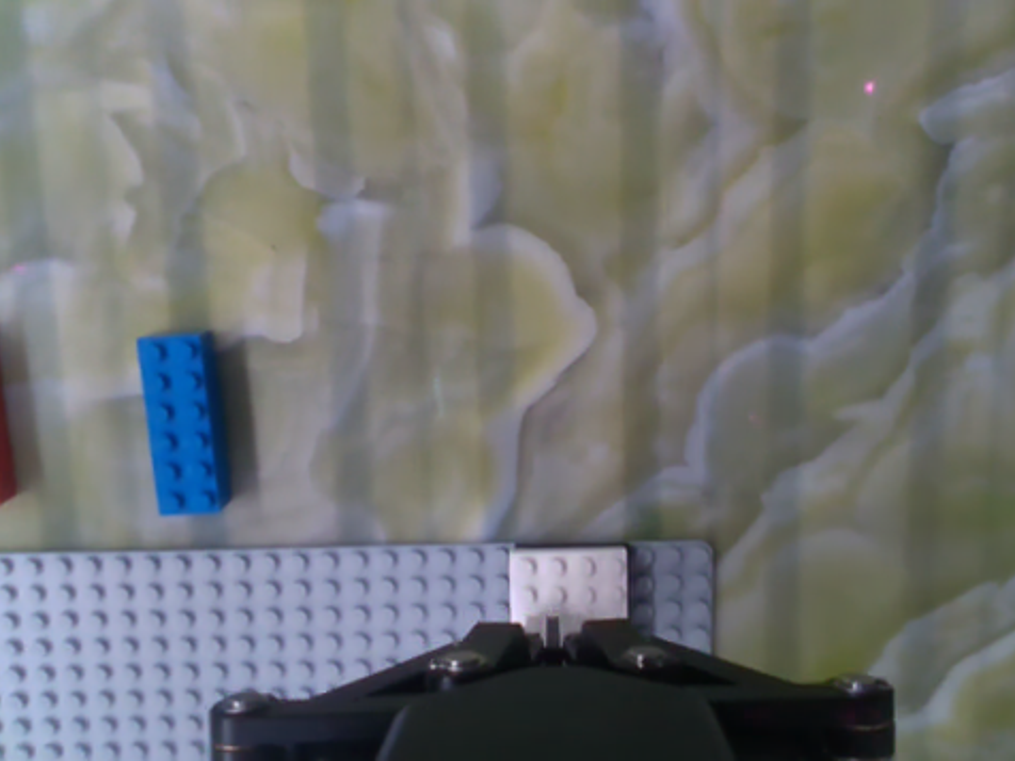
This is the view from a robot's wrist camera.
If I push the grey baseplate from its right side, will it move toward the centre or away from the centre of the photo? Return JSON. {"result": "away from the centre"}
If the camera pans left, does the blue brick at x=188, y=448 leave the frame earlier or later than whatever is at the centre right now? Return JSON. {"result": "later"}
